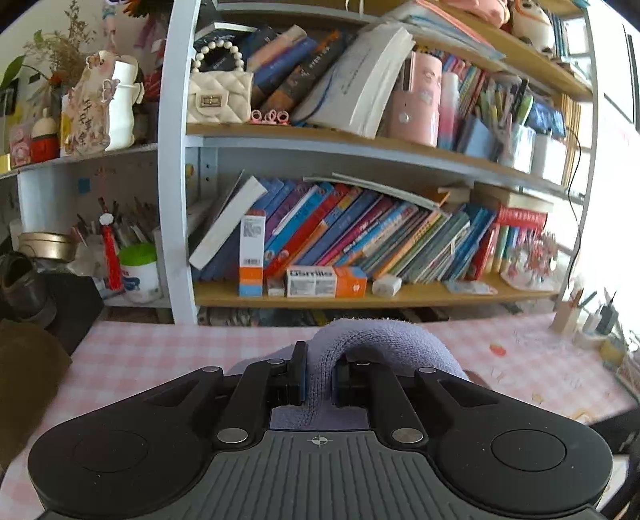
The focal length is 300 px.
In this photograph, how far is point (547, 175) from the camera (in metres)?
0.476

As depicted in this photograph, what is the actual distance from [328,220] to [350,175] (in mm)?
197

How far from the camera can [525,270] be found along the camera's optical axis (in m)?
0.625

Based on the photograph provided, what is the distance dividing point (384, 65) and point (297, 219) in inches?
11.84

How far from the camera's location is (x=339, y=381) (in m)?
0.096

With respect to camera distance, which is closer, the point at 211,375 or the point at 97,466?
the point at 97,466

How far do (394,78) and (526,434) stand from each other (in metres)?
0.461

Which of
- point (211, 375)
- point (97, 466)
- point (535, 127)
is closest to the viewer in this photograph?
point (97, 466)

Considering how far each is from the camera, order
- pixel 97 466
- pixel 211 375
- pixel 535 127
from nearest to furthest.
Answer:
1. pixel 97 466
2. pixel 211 375
3. pixel 535 127

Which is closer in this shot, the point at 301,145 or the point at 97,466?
the point at 97,466

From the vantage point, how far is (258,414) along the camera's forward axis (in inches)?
2.67

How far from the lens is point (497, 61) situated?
1.309ft

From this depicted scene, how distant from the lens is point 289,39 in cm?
38.5

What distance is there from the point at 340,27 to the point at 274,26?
12.1 cm

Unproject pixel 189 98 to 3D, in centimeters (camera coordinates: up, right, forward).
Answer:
(26.0, -19.2, 35.0)

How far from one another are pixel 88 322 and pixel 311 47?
617 millimetres

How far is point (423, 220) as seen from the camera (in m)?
0.573

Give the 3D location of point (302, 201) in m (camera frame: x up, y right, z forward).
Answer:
(0.131, -0.033, 0.510)

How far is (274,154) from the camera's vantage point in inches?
25.20

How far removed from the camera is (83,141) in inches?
12.49

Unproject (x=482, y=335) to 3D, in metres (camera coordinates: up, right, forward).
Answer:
(-0.115, 0.317, 0.520)

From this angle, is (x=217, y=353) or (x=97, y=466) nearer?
(x=97, y=466)

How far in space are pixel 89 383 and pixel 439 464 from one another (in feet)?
1.474
